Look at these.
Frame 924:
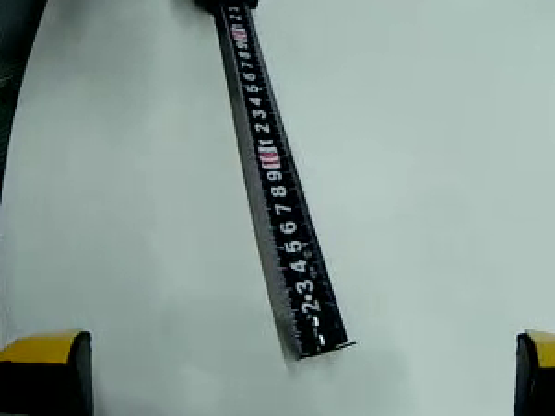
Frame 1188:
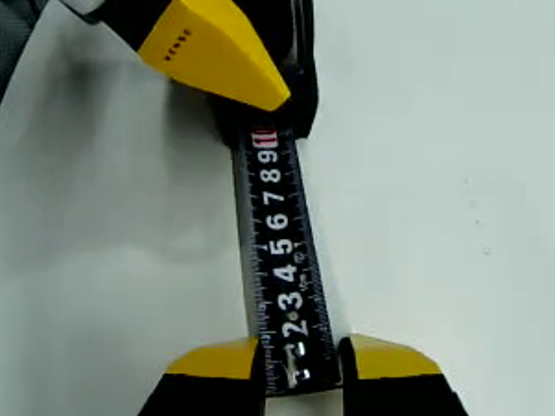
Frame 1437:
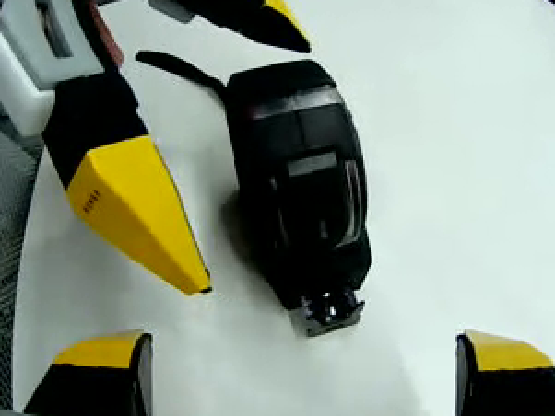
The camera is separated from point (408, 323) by 166 mm.
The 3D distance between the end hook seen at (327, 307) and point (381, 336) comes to 29 mm.
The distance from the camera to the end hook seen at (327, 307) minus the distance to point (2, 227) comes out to -52 mm.
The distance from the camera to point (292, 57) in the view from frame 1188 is 135 mm.
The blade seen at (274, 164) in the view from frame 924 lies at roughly 200 mm from the camera.
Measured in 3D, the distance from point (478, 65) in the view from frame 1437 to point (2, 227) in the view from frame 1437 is 379 mm.
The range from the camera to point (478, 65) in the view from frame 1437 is 278 mm.
